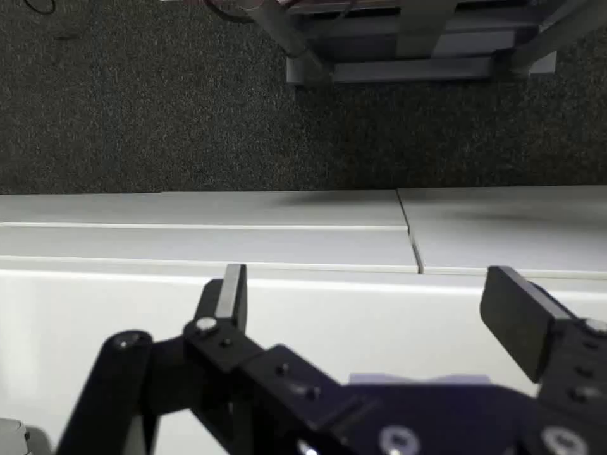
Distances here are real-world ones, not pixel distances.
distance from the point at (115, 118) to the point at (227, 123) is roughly 32.2 cm
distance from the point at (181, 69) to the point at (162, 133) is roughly 17.5 cm
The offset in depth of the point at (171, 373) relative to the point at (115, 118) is -114.0 cm.
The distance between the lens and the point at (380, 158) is 114.6 cm.
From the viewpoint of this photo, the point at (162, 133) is 123.0 cm away.
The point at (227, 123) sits 119.5 cm from the camera.
